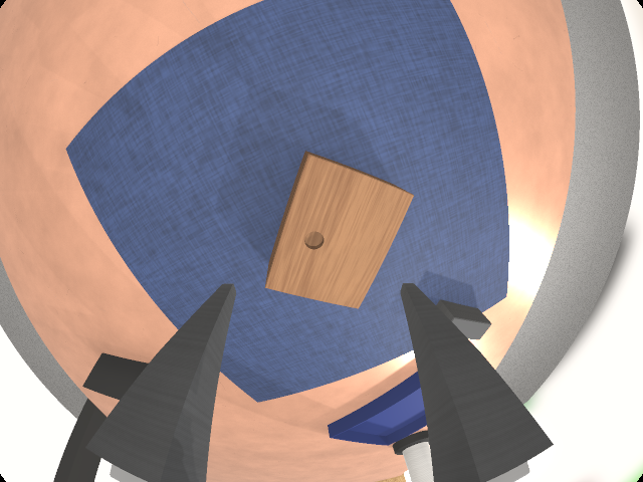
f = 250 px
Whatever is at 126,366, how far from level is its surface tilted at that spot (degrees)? 90°
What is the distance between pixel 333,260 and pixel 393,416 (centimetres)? 32.0 cm
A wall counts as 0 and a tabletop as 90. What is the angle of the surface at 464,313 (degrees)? 0°
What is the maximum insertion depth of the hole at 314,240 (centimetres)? 0.4 cm
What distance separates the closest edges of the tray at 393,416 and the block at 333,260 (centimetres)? 16.9 cm
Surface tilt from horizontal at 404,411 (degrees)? 0°
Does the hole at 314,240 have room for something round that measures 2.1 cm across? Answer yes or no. no
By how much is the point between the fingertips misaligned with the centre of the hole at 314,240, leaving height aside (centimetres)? 0.7 cm
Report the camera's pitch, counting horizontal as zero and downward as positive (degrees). 65°
